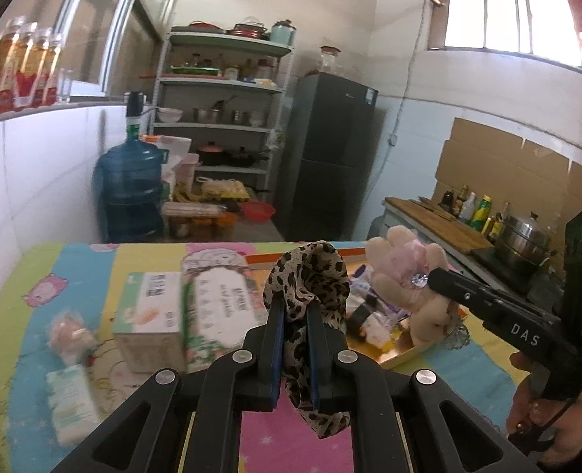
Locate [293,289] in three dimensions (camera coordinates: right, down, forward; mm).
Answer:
(1, 25, 114)

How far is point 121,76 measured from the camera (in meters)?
1.046

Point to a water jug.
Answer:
(129, 192)

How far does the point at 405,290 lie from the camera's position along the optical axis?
178 millimetres

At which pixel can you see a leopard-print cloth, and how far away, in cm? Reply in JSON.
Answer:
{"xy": [308, 278], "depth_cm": 12.7}

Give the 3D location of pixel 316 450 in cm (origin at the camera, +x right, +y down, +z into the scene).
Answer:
(2.1, 19.0, 16.3)

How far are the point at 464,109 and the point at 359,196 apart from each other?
1.268 metres

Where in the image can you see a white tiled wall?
(38,176)

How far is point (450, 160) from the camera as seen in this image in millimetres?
1405

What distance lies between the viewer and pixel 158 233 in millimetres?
959

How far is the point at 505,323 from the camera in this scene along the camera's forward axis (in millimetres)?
96

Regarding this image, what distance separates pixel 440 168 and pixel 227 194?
4.733 ft

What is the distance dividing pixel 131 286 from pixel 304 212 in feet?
6.404

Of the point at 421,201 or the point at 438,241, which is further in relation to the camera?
the point at 421,201

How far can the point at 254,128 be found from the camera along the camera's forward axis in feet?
6.110

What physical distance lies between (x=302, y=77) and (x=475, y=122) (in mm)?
1468

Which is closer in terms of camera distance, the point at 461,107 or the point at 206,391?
the point at 206,391

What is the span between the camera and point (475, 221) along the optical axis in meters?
1.205

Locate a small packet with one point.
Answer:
[70,396]

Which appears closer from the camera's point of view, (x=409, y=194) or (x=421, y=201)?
(x=421, y=201)

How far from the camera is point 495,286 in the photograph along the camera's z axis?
700 mm
